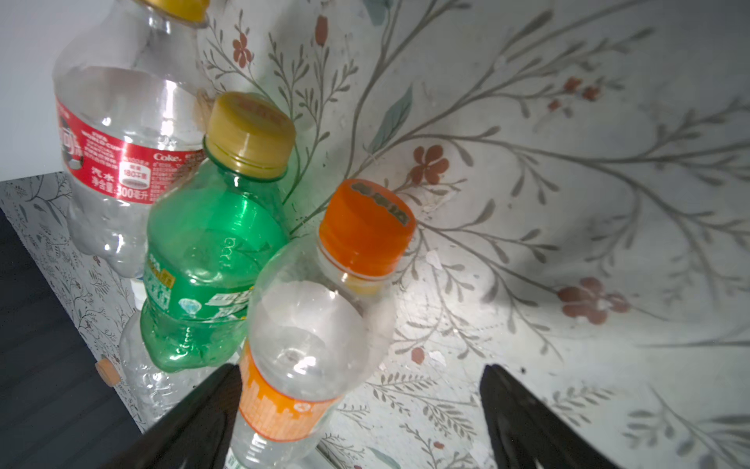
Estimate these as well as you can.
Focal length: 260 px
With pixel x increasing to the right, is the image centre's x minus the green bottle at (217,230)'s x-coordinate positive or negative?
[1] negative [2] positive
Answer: [2] positive
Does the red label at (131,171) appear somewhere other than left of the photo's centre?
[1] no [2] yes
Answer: [1] no
